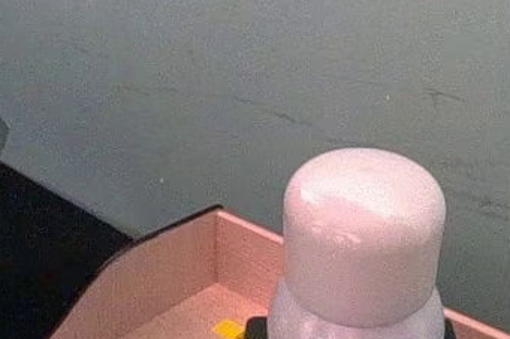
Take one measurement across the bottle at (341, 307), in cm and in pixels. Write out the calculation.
Real size ≈ 3.9 cm
Edge pixels: (271, 307), (442, 309)
Size in pixels = √((442 - 271)² + (309 - 307)²) = 171 px
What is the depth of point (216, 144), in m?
0.499
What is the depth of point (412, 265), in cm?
11.6
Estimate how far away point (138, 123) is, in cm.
56.1
